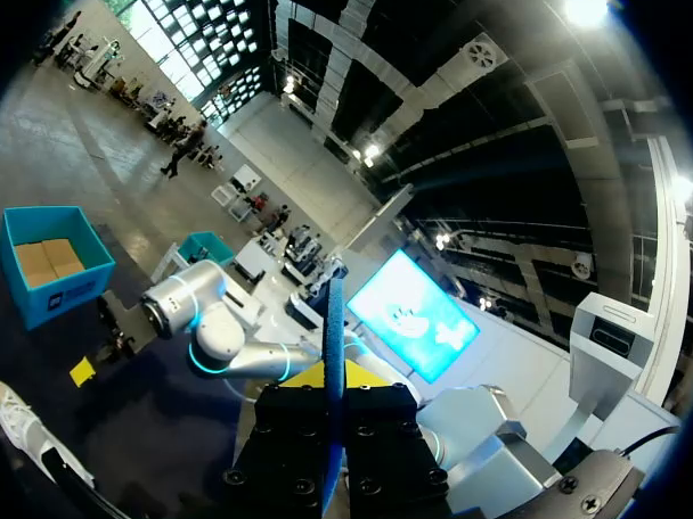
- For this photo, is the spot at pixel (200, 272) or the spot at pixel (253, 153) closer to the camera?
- The spot at pixel (200, 272)
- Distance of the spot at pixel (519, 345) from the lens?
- 6.2 feet
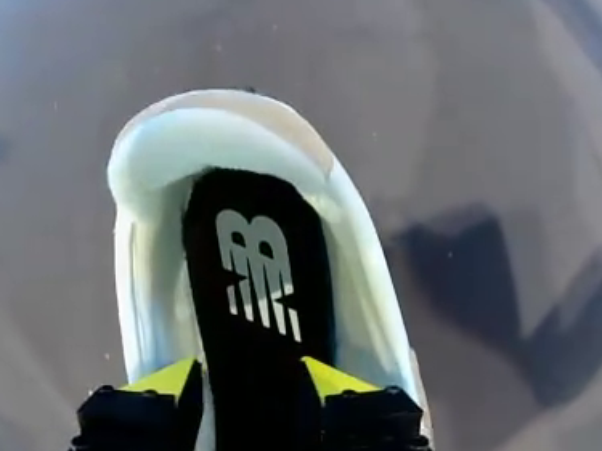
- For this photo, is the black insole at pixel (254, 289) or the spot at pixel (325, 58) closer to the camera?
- The black insole at pixel (254, 289)
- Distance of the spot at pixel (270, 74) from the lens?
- 0.6 feet
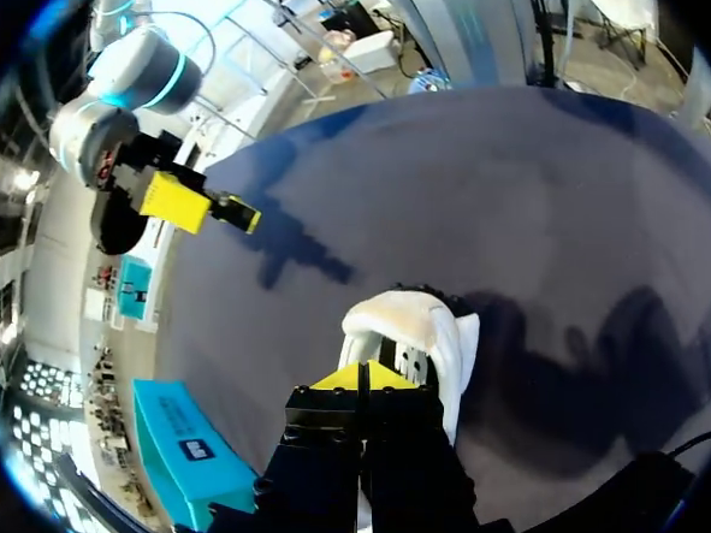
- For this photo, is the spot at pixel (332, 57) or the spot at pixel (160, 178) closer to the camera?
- The spot at pixel (160, 178)
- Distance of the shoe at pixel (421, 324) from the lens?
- 0.4 feet
